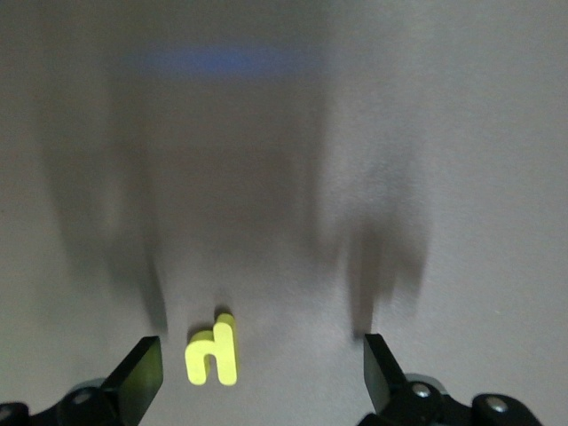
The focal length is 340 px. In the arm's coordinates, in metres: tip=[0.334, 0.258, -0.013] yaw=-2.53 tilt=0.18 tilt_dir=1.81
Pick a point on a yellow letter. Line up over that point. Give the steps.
Yellow letter: at (217, 342)
Spot straight below the gripper: (263, 339)
Gap right in the image ≈ -0.018 m
Gap up in the image ≈ 0.008 m
Image right, in the arm's axes = (cos(yaw), sin(yaw)) = (cos(-2.53), sin(-2.53)) = (-0.819, -0.574)
Image up, in the arm's axes = (-sin(yaw), cos(yaw)) = (0.574, -0.819)
Move = gap right · image right + gap up · image up = -0.018 · (-0.819, -0.574) + 0.008 · (0.574, -0.819) = (0.019, 0.004) m
Goal = tip + move = (0.334, 0.258) + (0.019, 0.004) = (0.353, 0.262) m
Length of the move = √(0.019² + 0.004²) = 0.019 m
Lined up to begin with (within 0.02 m)? 0.019 < 0.02, so yes
